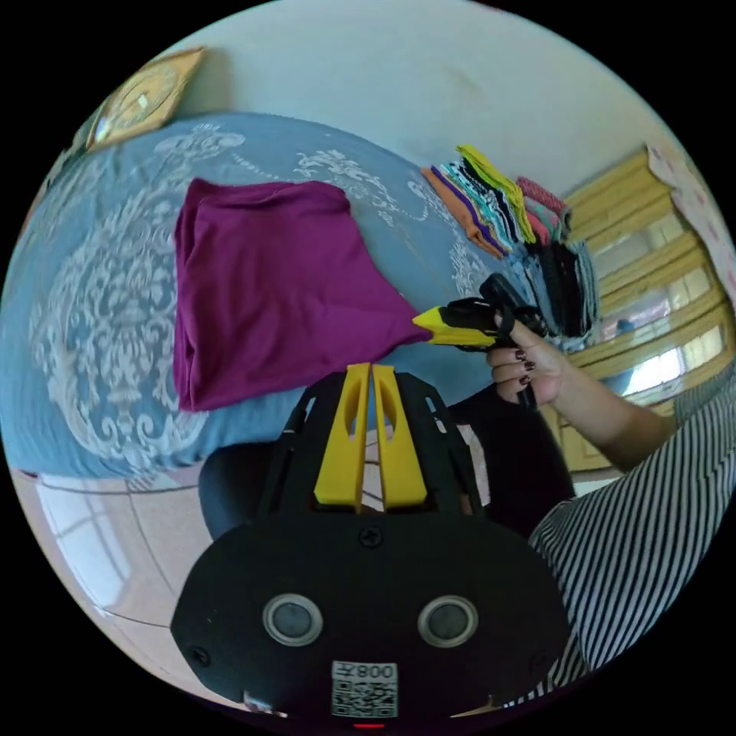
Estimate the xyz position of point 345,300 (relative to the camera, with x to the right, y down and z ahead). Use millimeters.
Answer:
(-43, -131, 365)

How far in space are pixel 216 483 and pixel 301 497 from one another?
23.0 cm

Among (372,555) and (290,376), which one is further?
(290,376)

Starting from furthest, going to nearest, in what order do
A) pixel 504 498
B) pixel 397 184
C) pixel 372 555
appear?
pixel 397 184 → pixel 504 498 → pixel 372 555

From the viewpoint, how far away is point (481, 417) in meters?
0.671

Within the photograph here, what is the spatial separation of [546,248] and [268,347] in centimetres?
167.2

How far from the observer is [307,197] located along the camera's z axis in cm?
35.3

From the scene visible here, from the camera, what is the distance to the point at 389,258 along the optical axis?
49.0 cm

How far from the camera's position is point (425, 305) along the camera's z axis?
0.504 m

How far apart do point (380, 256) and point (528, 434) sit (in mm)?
644

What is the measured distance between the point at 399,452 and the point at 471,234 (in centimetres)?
112.9

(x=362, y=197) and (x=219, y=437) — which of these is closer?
(x=219, y=437)

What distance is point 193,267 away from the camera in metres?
0.214

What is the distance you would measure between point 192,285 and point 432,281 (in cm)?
55.7

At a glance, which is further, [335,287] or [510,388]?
[335,287]

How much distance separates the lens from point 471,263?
763mm

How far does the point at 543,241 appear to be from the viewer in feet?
3.211

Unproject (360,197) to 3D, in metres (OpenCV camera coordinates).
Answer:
(-0.028, -0.541, 0.527)

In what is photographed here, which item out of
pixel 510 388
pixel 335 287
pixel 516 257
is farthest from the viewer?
pixel 516 257

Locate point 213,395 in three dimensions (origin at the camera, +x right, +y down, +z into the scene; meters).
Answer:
(-0.175, 0.023, 0.204)

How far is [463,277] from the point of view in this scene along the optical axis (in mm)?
674

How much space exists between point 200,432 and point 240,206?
1.258ft

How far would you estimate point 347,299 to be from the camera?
36.8 cm
